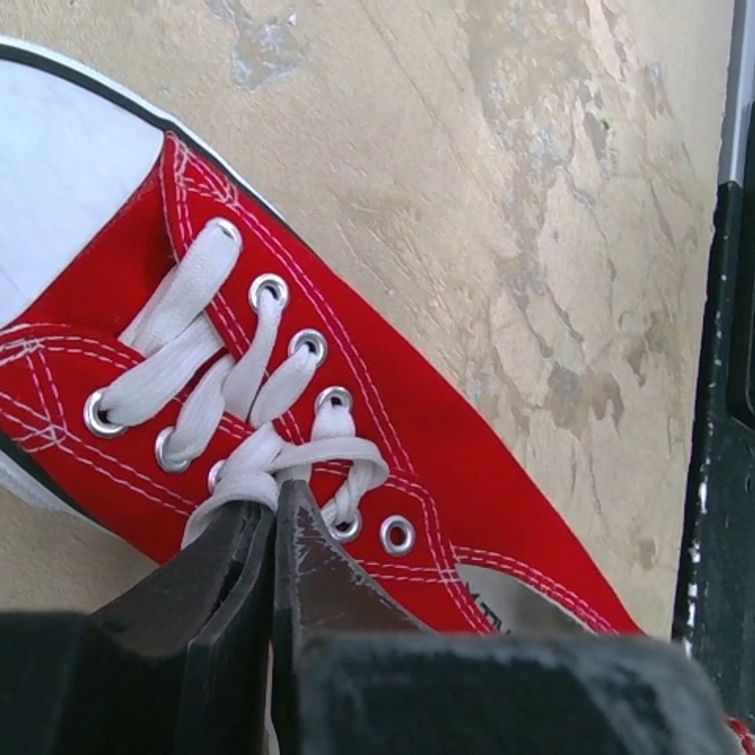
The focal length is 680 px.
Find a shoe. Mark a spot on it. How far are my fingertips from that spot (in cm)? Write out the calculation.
Where the fingertips would meet: pixel (275, 498), depth ≈ 14.8 cm
Shoe: pixel (112, 329), depth ≈ 12.9 cm
Ahead = object depth − fingertip depth = 12.9 − 14.8 = -1.9 cm
Right of the fingertips ≈ -3.0 cm
Down from the fingertips ≈ -3.5 cm
Total distance = √(ahead² + right² + down²) = √((-1.9)² + (-3.0)² + (-3.5)²) = 5.0 cm
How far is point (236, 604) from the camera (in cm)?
8.0
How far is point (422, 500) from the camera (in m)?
0.168
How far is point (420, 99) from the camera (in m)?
0.246
